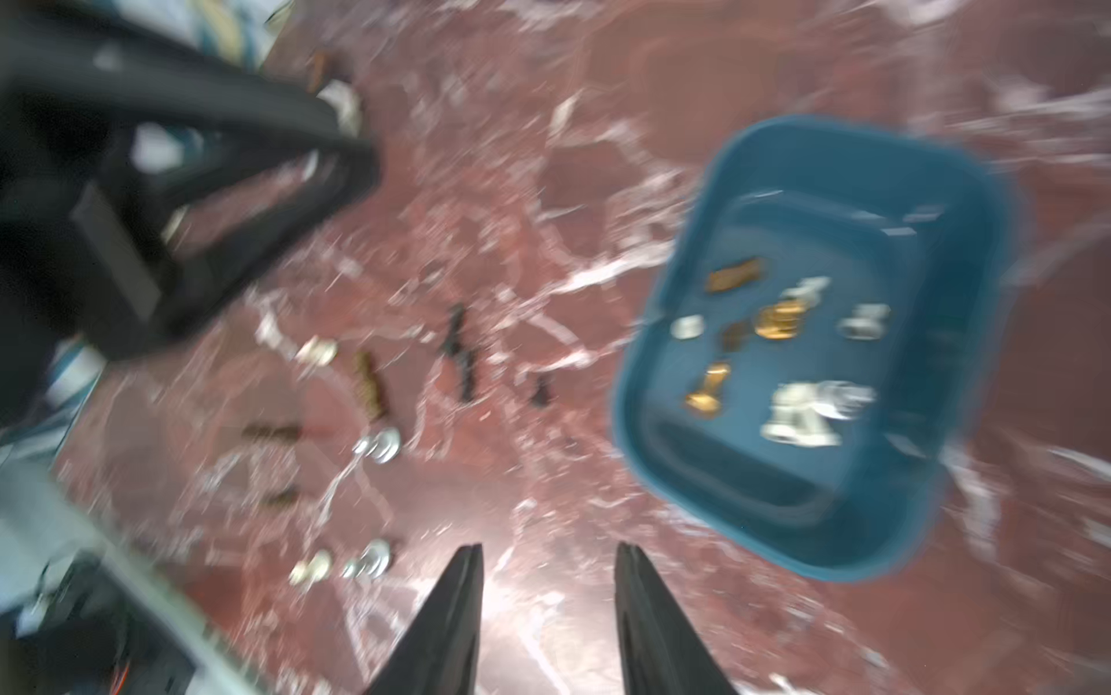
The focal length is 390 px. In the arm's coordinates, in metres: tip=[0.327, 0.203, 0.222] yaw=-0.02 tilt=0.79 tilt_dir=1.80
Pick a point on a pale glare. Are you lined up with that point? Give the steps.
Pale glare: at (522, 596)
Spot straight below the gripper: (615, 501)
Offset right in the image ≈ -0.074 m
Offset up in the image ≈ -0.065 m
Image right, in the arm's axes = (cos(yaw), sin(yaw)) = (cos(-0.02), sin(-0.02)) = (1.000, -0.020)
Image up, in the arm's axes = (-sin(yaw), cos(yaw)) = (0.020, 1.000)
Move = offset right × image right + offset up × image up = -0.074 × (1.000, -0.020) + (-0.065) × (0.020, 1.000) = (-0.075, -0.064) m
Goal = tip + move = (0.327, 0.203) + (-0.075, -0.064) = (0.252, 0.139) m
Length of the move = √((-0.075)² + (-0.064)²) = 0.099 m
Lined up (within 0.02 m)? 0.099 ≥ 0.02, so no
